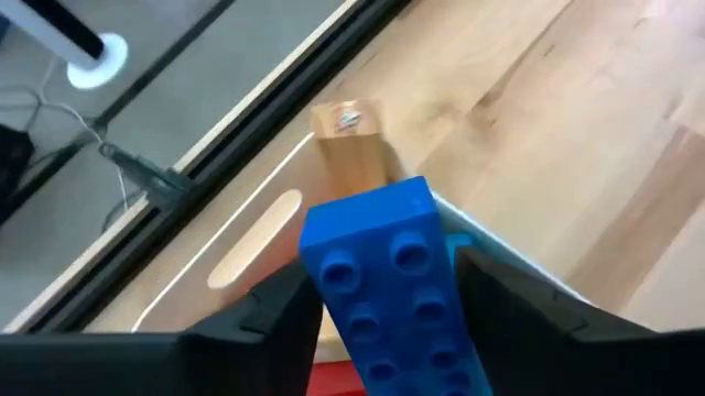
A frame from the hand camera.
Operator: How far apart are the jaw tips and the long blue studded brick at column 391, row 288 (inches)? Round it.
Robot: 1
